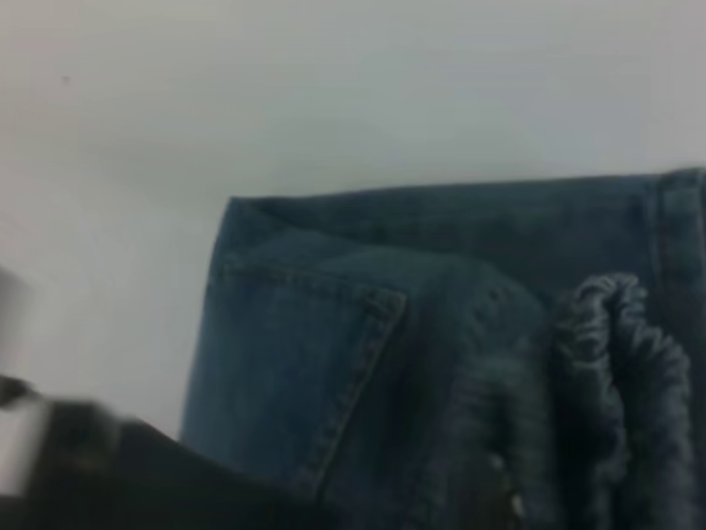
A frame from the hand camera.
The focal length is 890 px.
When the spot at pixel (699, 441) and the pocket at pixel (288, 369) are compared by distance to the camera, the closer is the spot at pixel (699, 441).
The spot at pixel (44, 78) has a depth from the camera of 58.2 cm.
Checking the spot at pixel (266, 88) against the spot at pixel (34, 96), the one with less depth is the spot at pixel (266, 88).
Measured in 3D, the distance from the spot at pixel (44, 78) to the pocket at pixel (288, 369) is 30.0 cm.
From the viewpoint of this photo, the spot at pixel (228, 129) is 49.3 cm away.
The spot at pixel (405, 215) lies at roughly 41.5 cm from the camera.
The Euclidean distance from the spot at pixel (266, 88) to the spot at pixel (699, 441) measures 28.5 cm.
